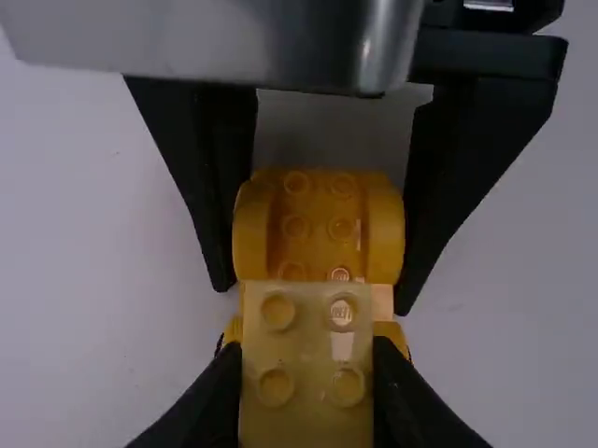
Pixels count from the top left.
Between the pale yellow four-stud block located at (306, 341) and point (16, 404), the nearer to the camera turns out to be the pale yellow four-stud block located at (306, 341).
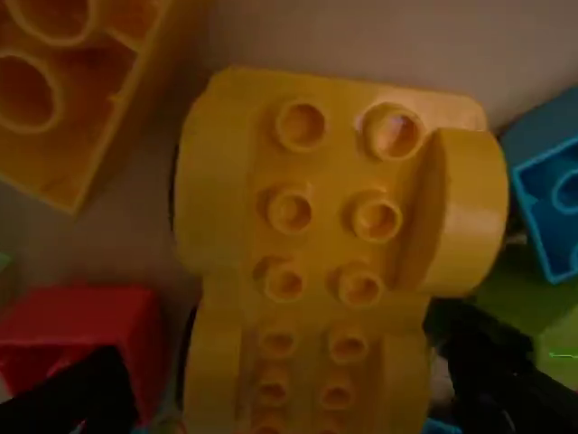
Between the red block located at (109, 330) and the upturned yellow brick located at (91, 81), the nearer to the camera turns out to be the upturned yellow brick.
